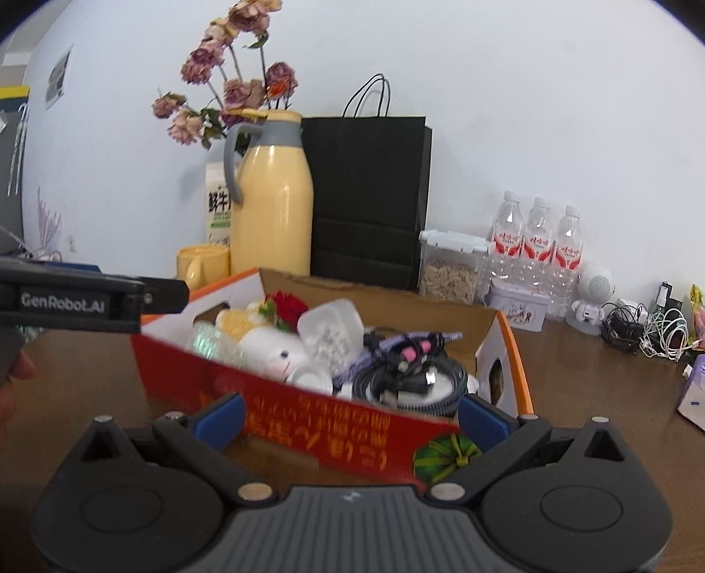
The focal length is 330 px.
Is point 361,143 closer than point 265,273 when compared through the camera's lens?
No

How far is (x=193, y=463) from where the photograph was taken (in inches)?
2.50

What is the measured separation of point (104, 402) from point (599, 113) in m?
0.919

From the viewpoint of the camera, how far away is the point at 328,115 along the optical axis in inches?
24.69

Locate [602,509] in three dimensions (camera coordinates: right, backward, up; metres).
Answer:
(0.047, -0.040, -0.036)

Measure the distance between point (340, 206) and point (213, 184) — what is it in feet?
0.849

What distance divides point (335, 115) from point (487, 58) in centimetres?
35.9

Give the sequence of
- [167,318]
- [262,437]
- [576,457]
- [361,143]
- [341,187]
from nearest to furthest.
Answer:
[576,457] < [262,437] < [167,318] < [361,143] < [341,187]

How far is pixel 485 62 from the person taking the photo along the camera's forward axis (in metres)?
0.476

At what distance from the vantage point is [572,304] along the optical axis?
55.9 centimetres

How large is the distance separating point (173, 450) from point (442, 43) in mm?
775

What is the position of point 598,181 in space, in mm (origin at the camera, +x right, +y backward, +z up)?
(495, -481, 277)

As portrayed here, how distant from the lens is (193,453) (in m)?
0.068

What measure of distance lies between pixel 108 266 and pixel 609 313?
1.670 m

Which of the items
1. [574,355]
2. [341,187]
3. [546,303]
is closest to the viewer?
[574,355]

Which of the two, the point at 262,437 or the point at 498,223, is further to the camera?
the point at 498,223

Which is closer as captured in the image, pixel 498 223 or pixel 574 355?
pixel 574 355

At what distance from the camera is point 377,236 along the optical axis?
0.571 metres

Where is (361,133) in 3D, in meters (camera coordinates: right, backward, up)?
(0.017, -0.524, 0.333)

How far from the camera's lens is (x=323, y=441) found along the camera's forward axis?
21.4 cm

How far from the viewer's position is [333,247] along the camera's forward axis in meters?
0.610

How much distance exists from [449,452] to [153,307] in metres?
0.185

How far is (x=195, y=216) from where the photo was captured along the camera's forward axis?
0.843 meters
